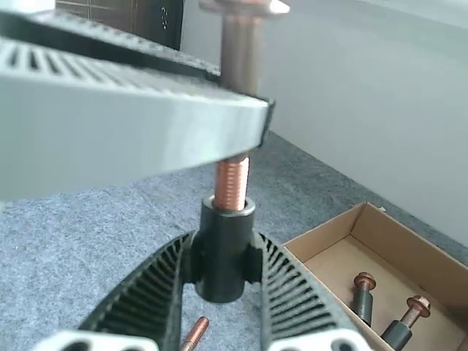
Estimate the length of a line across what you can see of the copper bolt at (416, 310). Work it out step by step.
Physical span ~ 2.6 cm
Opposite edges: (412, 325), (422, 296)
Span in pixels = sqrt((422 - 412)**2 + (325 - 296)**2) = 31 px
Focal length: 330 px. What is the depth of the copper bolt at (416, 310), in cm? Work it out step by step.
Distance from the camera = focal length * physical span / span in pixels = 330 * 2.6 / 31 = 27.7 cm
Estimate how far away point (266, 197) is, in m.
0.440
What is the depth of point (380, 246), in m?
0.377
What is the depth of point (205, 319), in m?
0.271
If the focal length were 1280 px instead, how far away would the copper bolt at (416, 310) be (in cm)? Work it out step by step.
Distance from the camera = focal length * physical span / span in pixels = 1280 * 2.6 / 31 = 107.4 cm
